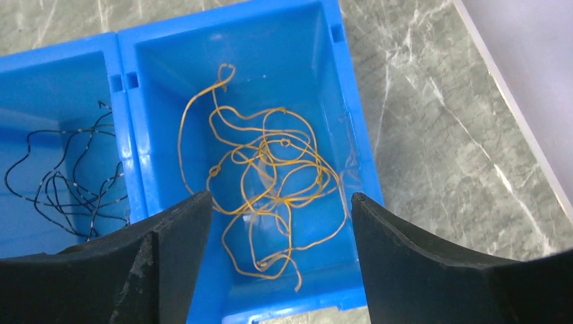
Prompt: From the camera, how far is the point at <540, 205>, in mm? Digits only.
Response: 291

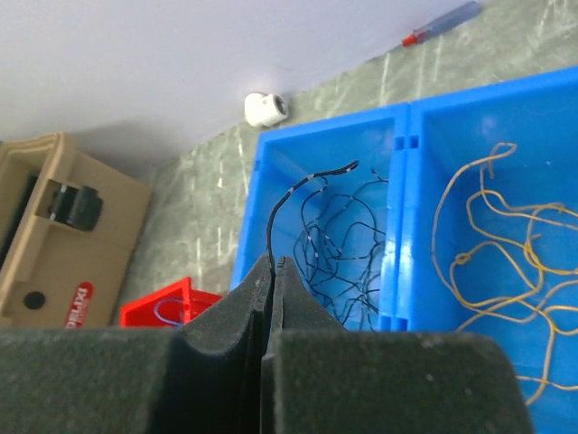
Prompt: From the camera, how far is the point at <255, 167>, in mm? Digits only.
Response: 381

